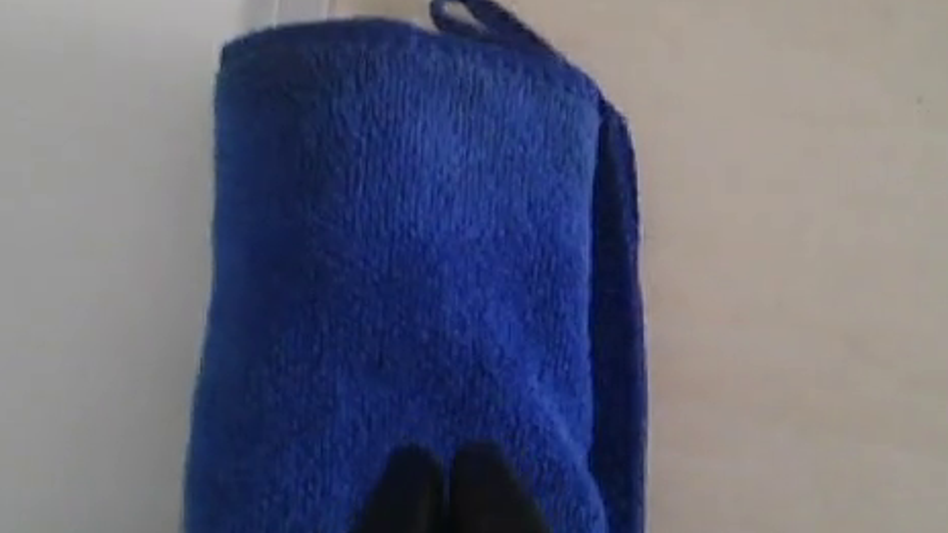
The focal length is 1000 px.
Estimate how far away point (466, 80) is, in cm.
16.0
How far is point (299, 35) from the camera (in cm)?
15.7
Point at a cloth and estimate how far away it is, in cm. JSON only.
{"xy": [425, 235], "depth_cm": 15.2}
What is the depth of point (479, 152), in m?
0.16
